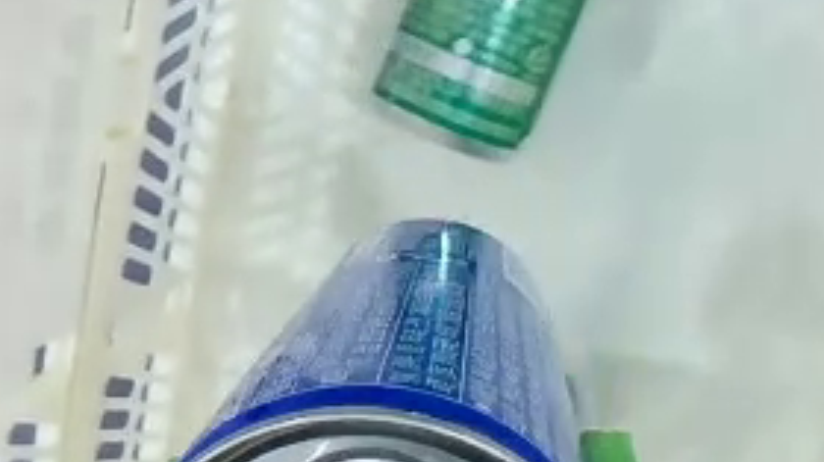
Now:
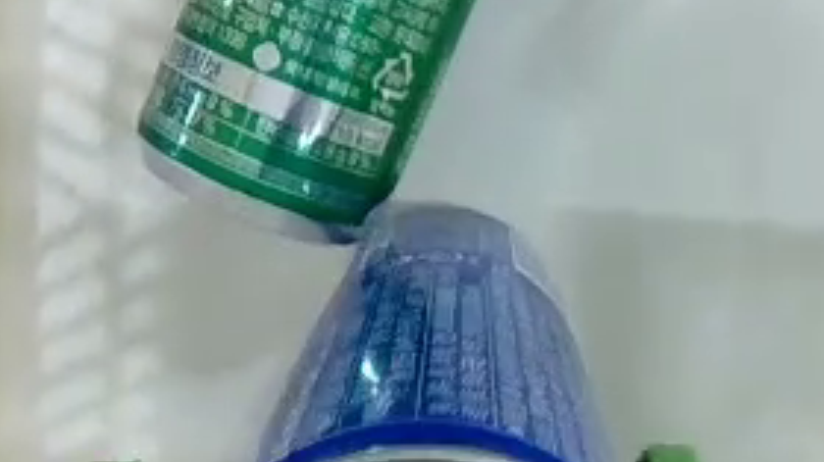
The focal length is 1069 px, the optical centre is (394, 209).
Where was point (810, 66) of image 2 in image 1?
[799, 71]
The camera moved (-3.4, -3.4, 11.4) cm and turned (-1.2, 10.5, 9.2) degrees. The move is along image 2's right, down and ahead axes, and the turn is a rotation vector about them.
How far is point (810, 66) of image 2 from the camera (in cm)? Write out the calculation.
In image 1: (799, 71)
Lens distortion: too large to triangulate
Estimated depth ≈ 22.5 cm
